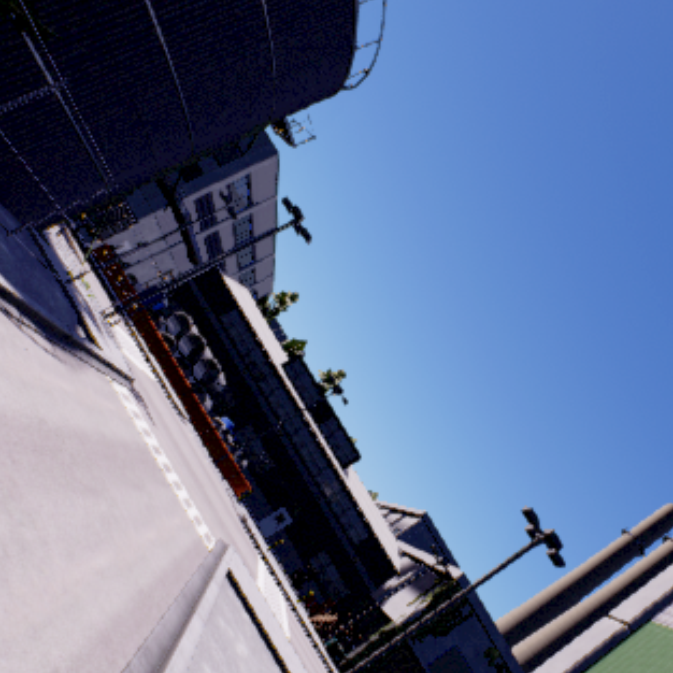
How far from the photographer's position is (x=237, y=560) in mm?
26004

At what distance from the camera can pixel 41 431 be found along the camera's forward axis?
11814mm

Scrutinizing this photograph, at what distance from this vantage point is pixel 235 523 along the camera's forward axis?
38.4m

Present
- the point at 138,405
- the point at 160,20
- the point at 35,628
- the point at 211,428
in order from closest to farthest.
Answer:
the point at 35,628 < the point at 160,20 < the point at 138,405 < the point at 211,428

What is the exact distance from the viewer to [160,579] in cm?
1367

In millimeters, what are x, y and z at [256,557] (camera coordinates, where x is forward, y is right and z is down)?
(38993, -4278, 12532)

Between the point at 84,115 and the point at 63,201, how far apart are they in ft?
12.8

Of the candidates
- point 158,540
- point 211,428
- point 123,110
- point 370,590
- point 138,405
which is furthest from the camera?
point 370,590

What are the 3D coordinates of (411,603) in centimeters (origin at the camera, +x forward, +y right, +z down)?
(5063, 584, 2005)

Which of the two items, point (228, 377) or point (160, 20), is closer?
point (160, 20)

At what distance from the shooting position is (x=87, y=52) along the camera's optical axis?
18.9 meters

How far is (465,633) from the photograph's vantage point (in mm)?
47073

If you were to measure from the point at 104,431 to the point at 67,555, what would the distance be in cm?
793

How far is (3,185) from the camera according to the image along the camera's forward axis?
20.9 m

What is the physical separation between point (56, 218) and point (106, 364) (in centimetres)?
545

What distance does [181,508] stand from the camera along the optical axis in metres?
22.0

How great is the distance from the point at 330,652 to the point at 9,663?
4349cm

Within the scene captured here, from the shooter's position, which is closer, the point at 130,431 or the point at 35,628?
the point at 35,628

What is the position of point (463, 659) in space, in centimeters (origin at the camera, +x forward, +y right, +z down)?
(4679, 904, 2263)

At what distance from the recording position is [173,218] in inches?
2104

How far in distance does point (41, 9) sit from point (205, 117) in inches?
235

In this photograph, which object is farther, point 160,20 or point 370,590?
point 370,590

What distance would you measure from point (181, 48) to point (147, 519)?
508 inches
